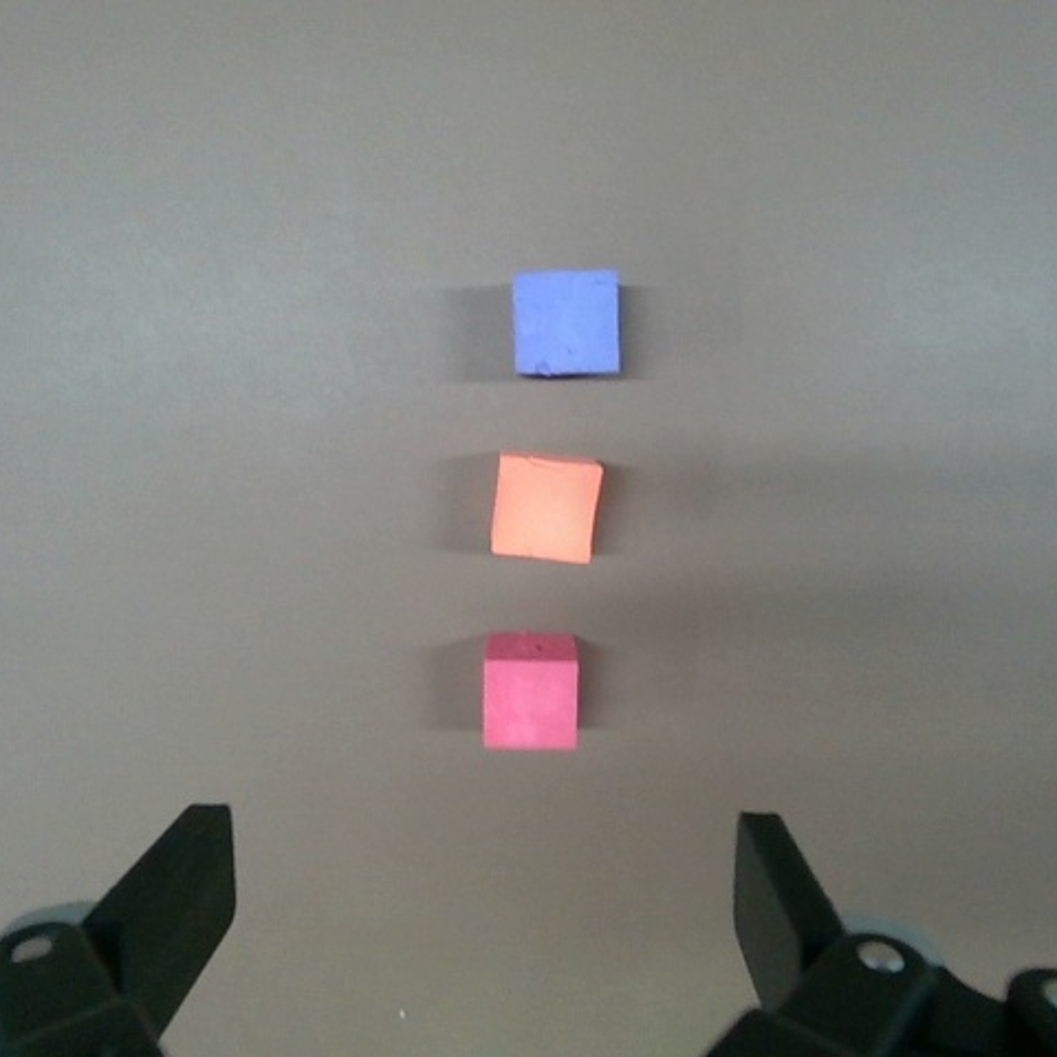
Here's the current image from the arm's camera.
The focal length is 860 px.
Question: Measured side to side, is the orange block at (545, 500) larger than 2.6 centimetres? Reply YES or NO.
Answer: YES

